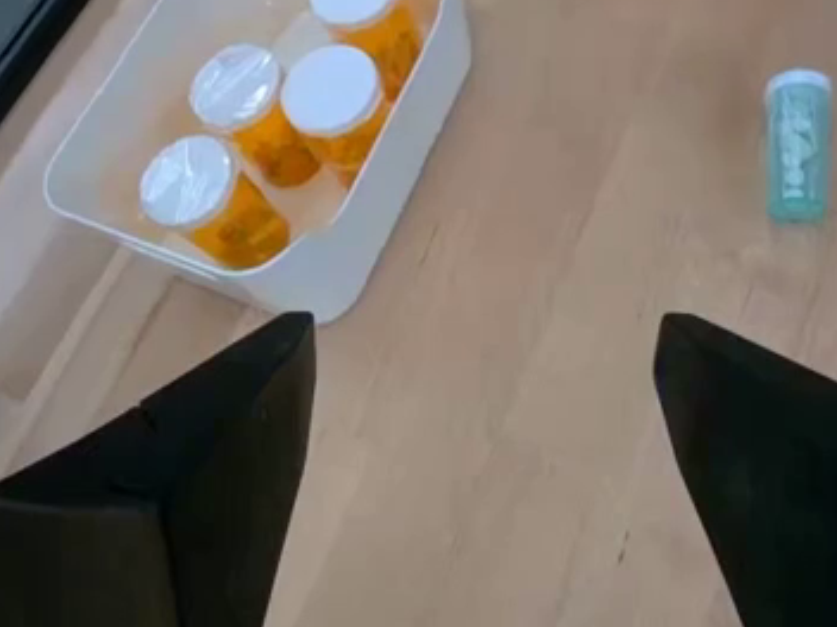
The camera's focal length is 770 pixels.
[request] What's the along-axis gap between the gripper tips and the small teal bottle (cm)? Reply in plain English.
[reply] In the gripper's forward direction, the gap from the tips to the small teal bottle measures 23.7 centimeters.
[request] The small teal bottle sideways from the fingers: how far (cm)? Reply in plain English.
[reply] The horizontal offset in the image from the tool tip to the small teal bottle is 15.7 centimeters to the right.
